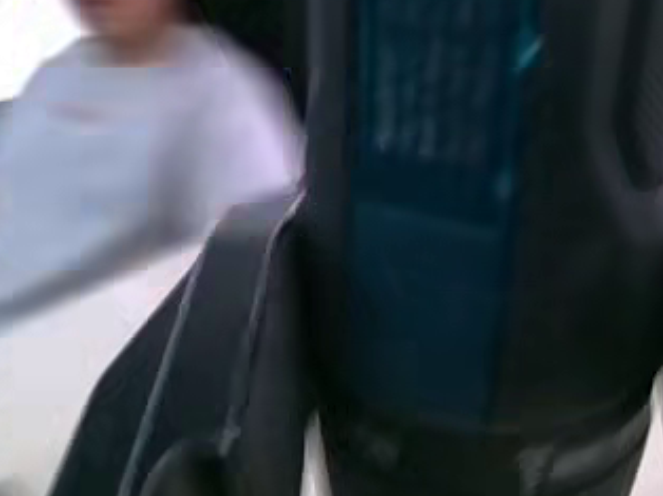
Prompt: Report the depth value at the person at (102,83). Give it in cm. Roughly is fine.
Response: Depth: 94 centimeters.

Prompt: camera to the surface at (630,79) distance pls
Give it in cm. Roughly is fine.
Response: Around 6 centimeters.

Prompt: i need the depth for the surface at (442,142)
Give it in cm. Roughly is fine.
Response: It's 7 centimeters away.

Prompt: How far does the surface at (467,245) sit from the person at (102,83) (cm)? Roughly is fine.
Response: Just about 93 centimeters.

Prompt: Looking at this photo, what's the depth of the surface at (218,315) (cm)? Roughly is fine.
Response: Around 7 centimeters.

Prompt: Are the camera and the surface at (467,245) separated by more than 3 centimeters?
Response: Yep.

